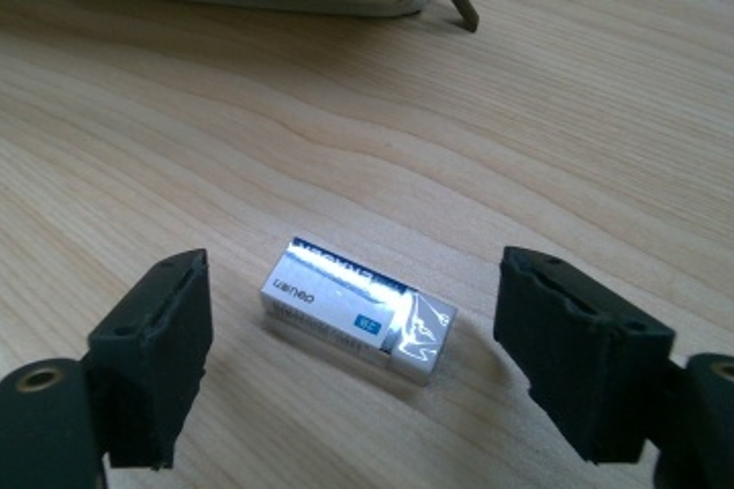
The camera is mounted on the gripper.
| length estimate for the small box (millimetres) | 43 |
| required jaw opening for the small box (millimetres) | 19 |
